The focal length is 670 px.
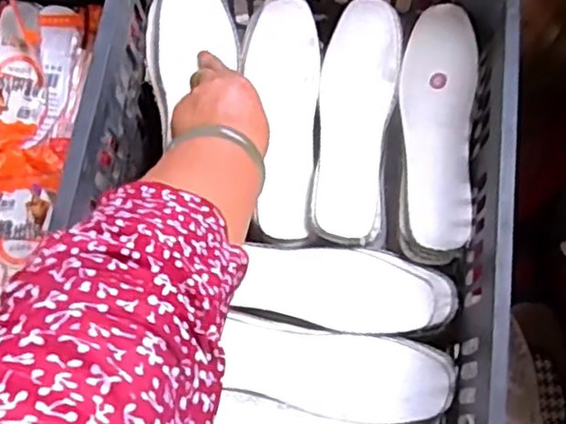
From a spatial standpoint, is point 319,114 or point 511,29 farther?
point 319,114

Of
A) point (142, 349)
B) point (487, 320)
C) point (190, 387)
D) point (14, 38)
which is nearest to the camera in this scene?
point (142, 349)

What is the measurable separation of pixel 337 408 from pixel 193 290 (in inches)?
10.95

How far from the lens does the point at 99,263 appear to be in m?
0.30

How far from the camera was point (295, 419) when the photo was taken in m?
0.55

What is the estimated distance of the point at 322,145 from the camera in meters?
0.61

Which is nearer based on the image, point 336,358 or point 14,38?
point 336,358

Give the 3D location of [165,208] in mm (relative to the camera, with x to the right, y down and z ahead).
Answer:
(-62, -2, 365)

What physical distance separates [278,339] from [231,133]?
0.18m

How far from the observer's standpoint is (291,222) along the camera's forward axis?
0.60 metres

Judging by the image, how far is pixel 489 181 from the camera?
547mm

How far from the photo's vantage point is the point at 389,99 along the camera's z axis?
61.9 cm

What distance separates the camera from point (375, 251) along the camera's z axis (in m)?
0.59

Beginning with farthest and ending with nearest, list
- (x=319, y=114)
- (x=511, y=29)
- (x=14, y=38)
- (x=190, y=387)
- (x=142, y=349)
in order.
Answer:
(x=14, y=38) → (x=319, y=114) → (x=511, y=29) → (x=190, y=387) → (x=142, y=349)

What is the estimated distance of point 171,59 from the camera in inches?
24.74

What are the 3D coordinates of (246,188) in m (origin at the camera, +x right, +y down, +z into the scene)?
(-0.025, -0.017, 0.488)

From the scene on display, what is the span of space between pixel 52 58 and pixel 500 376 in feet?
2.00

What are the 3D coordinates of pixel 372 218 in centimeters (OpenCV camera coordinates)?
(7.9, 0.6, 59.1)

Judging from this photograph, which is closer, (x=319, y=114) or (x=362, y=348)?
(x=362, y=348)

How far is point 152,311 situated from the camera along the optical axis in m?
0.28

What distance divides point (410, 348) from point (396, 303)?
3.9cm

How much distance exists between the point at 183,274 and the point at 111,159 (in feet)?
1.02

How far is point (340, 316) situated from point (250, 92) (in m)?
0.20
